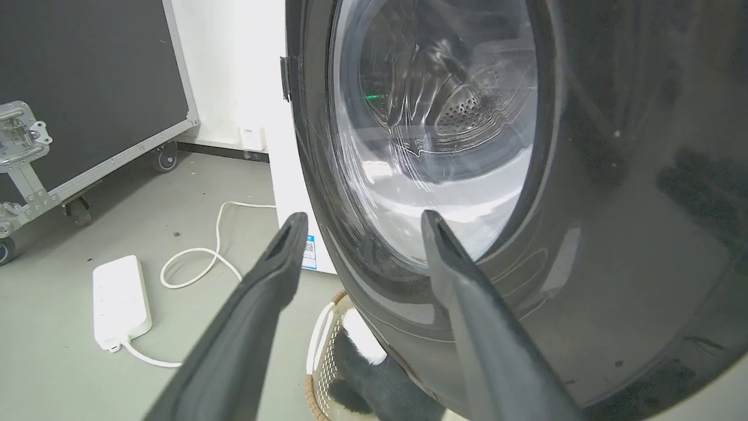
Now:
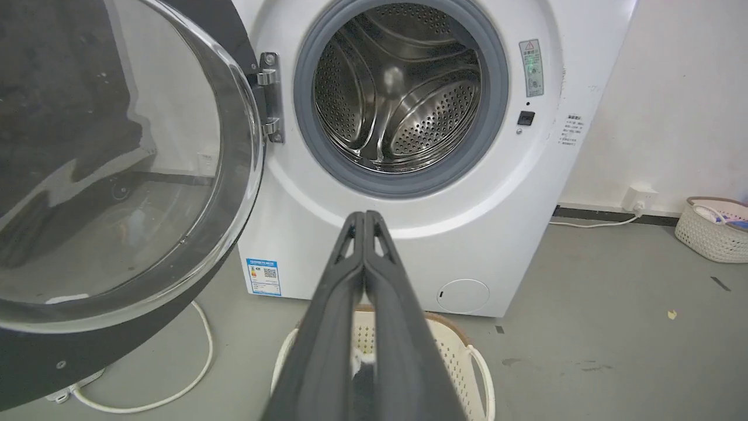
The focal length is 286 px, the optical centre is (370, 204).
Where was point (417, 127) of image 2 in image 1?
[462, 107]
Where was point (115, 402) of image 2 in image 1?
[162, 356]
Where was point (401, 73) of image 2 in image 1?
[450, 47]
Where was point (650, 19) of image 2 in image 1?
out of view
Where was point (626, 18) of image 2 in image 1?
out of view
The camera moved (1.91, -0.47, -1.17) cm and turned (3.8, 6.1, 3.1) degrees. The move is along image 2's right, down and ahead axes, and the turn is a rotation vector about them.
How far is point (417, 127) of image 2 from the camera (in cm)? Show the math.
In image 1: (462, 107)
Lens distortion: small
Without the rotation = (462, 107) rotated by (-3.8, -6.1, -3.1) degrees = (423, 126)
Shift in x = 423 − 417 = 6 px, too small to triangulate
Depth by eye ≈ 76.1 cm
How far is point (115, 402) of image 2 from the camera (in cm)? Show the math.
In image 1: (162, 356)
Lens distortion: too large to triangulate
Depth by eye ≈ 47.5 cm
